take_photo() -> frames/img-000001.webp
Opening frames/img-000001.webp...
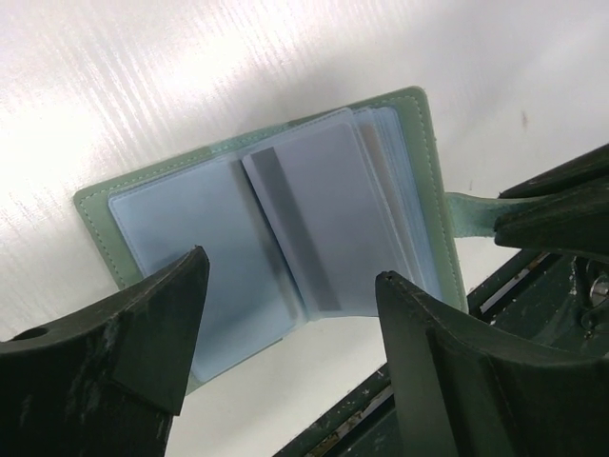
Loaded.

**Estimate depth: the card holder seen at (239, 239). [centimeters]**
About 17.1 centimeters.

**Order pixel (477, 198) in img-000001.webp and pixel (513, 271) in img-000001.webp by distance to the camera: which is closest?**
I'd say pixel (477, 198) in img-000001.webp.

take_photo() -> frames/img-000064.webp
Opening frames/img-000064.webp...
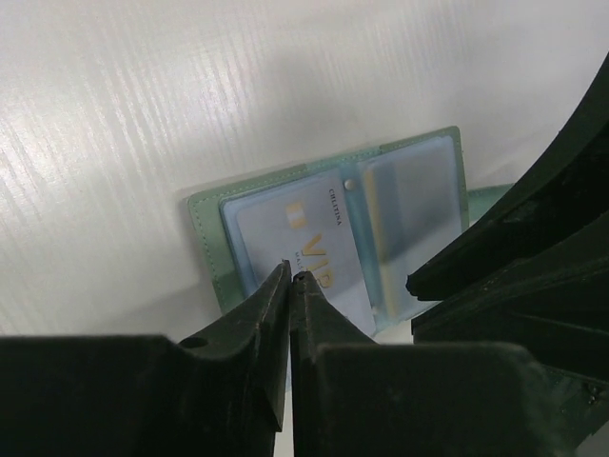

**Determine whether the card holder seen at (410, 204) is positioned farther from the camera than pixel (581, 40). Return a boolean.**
false

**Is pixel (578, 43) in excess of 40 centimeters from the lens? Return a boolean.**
false

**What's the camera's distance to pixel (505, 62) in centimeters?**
23.4 centimeters or so.

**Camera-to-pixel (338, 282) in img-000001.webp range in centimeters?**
Maybe 17.2 centimeters.

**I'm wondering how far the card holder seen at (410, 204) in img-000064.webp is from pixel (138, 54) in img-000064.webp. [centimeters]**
Around 14.8 centimeters, point to point.

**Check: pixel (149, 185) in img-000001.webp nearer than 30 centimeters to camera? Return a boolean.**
true

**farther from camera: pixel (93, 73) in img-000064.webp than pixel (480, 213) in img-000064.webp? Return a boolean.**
false

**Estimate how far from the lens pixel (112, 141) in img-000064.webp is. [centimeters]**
Roughly 14.5 centimeters.

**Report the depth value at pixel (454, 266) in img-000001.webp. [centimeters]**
Depth: 15.0 centimeters.

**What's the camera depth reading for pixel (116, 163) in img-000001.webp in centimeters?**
15.2 centimeters, roughly.

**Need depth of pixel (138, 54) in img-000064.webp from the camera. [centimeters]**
Its depth is about 14.5 centimeters.

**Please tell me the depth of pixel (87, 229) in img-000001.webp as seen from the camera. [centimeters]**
Pixel (87, 229) in img-000001.webp sits about 15.2 centimeters away.

